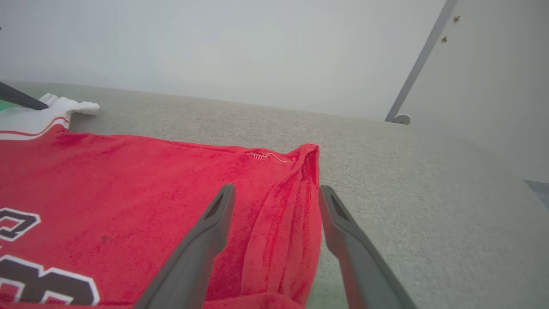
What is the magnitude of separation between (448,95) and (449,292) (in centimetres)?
50.5

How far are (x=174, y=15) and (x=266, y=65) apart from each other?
0.180 m

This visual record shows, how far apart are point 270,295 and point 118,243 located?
115 millimetres

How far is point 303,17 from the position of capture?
0.356 metres

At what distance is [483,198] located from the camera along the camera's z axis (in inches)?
8.67

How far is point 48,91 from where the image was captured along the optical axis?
0.301 metres

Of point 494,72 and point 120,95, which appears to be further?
point 494,72

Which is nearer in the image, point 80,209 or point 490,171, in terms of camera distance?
point 80,209

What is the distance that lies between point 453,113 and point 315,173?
525 millimetres

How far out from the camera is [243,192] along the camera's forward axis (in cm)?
18.6

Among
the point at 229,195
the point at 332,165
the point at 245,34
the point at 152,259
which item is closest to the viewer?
the point at 229,195

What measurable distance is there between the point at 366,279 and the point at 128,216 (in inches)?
6.84

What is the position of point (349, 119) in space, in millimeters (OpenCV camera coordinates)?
(111, -77, 312)

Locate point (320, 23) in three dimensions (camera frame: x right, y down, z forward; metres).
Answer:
(0.079, -0.256, 0.361)

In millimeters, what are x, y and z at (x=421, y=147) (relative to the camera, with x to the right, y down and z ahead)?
(193, -31, 274)

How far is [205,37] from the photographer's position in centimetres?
38.5

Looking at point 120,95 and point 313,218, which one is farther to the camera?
point 120,95

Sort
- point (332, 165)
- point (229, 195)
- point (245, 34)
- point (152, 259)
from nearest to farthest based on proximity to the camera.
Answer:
1. point (229, 195)
2. point (152, 259)
3. point (332, 165)
4. point (245, 34)

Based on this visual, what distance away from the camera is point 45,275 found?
13.1 cm

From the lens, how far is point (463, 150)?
0.285 m

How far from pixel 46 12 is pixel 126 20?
0.512 ft

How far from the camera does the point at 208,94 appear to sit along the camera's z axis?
0.460 meters

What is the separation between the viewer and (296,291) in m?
0.138
